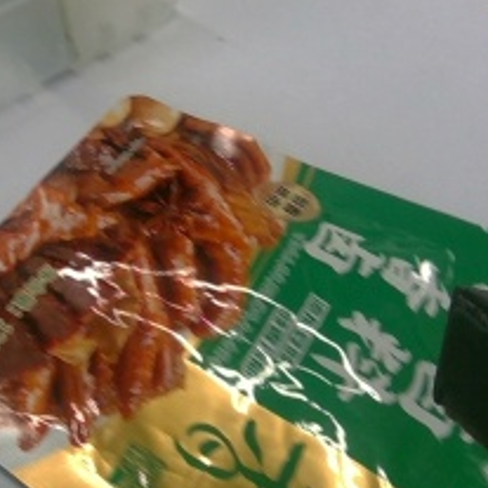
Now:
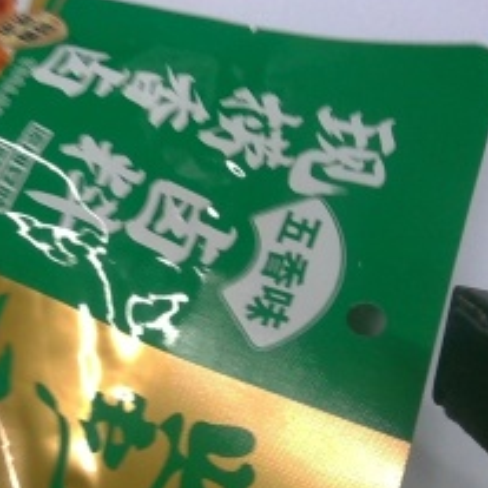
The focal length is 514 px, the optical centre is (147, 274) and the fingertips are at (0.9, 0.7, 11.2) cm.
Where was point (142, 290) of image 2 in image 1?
[416, 458]
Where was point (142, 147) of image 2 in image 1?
[405, 329]
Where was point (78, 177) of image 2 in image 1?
[356, 350]
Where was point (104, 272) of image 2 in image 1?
[383, 437]
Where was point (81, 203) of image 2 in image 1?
[359, 373]
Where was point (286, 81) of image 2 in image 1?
out of view
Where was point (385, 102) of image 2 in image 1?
out of view
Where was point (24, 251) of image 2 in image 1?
[313, 407]
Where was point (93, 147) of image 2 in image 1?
[364, 323]
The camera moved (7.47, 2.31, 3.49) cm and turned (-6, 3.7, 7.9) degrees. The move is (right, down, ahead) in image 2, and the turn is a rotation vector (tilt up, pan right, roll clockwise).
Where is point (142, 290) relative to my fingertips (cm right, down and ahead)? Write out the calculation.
Match in image 1: (416, 458)
Lens distortion: small
Corrected for the turn = (416, 458) rotated by (6, -3.7, -7.9) degrees = (386, 361)
Shift in x = 386 - 142 = 244 px
Pixels from centre = 386 - 147 = 239 px
Depth = (focal length · move right - pixels from centre · move ahead) / shift = (514 · 7.47 - 239 · 3.49) / 244 = (3839.58 - 834.11) / 244 = 3005.47 / 244 = 12.3 cm
Right of the camera = (x - centre x) · depth / focal length = (142 - 147) · 12.3 / 514 = -0.1 cm
Down from the camera = (y - centre y) · depth / focal length = (290 - 274) · 12.3 / 514 = 0.4 cm
Offset = (right, down, depth) - fingertips = (-0.1, 0.4, 12.3) - (0.9, 0.7, 11.2) = (-1.0, -0.3, 1.1) cm
Between the fingers? maybe
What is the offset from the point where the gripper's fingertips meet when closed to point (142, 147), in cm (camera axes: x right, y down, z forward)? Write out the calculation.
Match in image 1: (405, 329)
Lens distortion: small
Corrected for the turn = (405, 329) rotated by (6, -3.7, -7.9) degrees = (366, 242)
Shift in x = 366 - 142 = 224 px
Pixels from centre = 366 - 147 = 219 px
Depth = (focal length · move right - pixels from centre · move ahead) / shift = (514 · 7.47 - 219 · 3.49) / 224 = (3839.58 - 764.31) / 224 = 3075.27 / 224 = 13.7 cm
Right of the camera = (x - centre x) · depth / focal length = (142 - 147) · 13.7 / 514 = -0.1 cm
Down from the camera = (y - centre y) · depth / focal length = (147 - 274) · 13.7 / 514 = -3.4 cm
Offset = (right, down, depth) - fingertips = (-0.1, -3.4, 13.7) - (0.9, 0.7, 11.2) = (-1.0, -4.1, 2.5) cm
Between the fingers? no
